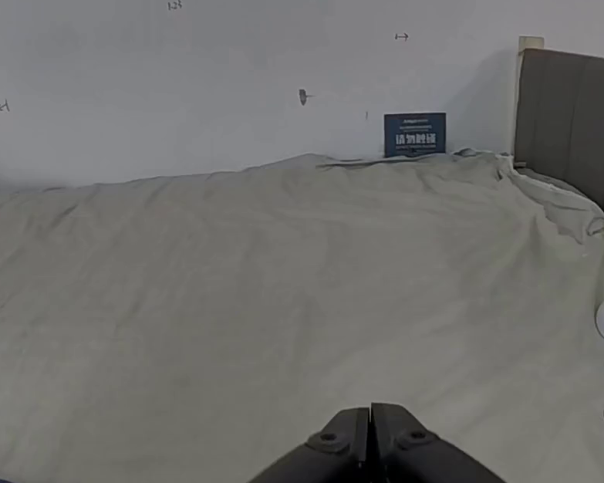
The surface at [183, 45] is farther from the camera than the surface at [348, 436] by 1.019 meters.
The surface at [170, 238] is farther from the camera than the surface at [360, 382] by 0.357 meters.
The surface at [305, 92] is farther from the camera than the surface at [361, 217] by 0.363 meters.
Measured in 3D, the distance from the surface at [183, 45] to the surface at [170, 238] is 0.613 meters.
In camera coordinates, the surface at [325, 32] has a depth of 1.079 meters.
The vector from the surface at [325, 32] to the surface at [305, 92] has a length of 0.175 meters.
